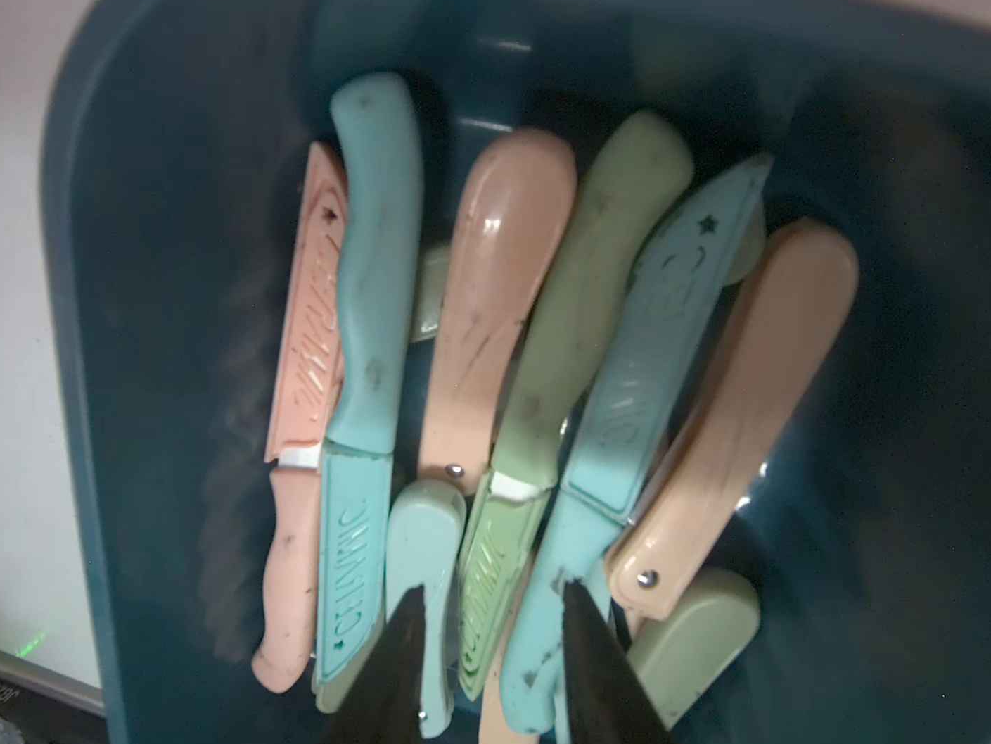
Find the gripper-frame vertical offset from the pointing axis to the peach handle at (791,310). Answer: The TCP, moving up or down in the gripper's own frame to center on the peach handle at (791,310), needs to go 4.7 centimetres up.
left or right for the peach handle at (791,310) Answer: The side of the gripper that the peach handle at (791,310) is on is the right.
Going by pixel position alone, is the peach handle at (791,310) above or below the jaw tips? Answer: In the image, the peach handle at (791,310) is above the jaw tips.
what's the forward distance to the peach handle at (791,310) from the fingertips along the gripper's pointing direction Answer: In the pointing direction, the distance still to close between the jaws and the peach handle at (791,310) is 3.5 centimetres.
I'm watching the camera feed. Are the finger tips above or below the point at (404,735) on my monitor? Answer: In the picture, the finger tips are above the point at (404,735).
